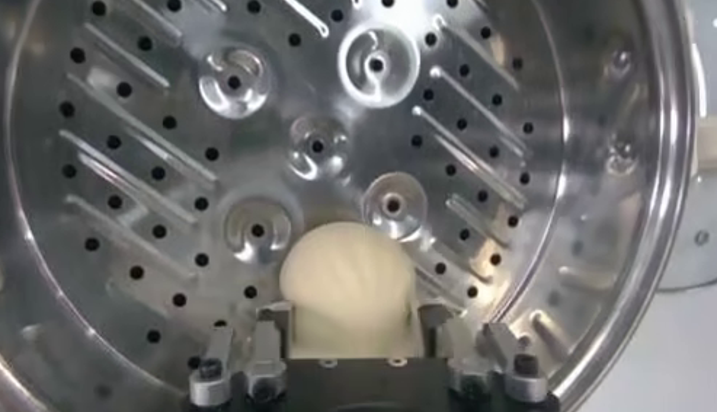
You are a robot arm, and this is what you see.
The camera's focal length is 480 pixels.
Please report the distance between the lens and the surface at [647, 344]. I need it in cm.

49.5

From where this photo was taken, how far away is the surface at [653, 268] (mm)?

216

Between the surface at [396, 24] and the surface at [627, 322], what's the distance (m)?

0.176

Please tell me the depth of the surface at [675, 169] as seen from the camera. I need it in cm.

21.3

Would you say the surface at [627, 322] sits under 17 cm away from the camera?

Nope.

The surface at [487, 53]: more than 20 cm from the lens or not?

Yep.

